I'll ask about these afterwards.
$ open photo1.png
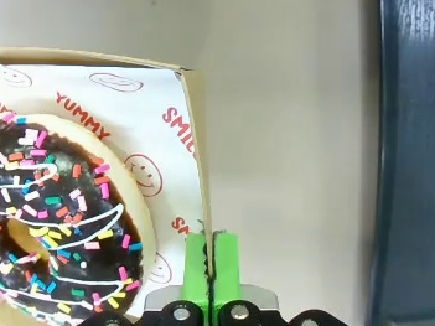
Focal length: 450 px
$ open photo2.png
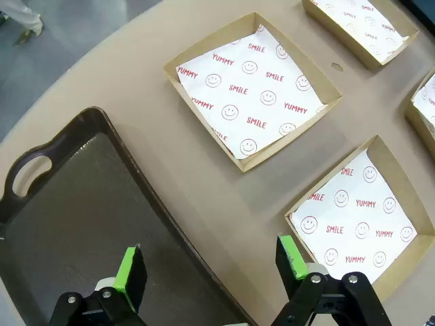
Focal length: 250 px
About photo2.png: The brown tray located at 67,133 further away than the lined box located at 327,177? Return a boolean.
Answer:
True
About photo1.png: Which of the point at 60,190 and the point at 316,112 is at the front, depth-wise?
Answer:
The point at 60,190
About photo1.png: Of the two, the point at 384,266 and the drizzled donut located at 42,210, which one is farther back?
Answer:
The point at 384,266
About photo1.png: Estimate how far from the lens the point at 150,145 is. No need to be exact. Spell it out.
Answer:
Fourteen centimetres
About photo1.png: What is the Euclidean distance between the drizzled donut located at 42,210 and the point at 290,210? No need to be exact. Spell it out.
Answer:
Twenty-three centimetres
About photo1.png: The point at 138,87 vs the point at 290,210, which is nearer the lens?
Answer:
The point at 138,87
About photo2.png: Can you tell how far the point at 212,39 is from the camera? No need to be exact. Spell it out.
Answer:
Twenty-five centimetres
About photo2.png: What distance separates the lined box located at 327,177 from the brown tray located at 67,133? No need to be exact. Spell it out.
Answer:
Twenty-nine centimetres
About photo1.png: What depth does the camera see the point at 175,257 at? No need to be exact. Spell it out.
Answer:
Sixteen centimetres
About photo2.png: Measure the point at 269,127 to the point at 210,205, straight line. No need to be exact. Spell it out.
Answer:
Ten centimetres
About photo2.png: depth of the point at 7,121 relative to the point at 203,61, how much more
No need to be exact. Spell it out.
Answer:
Seventy-one centimetres
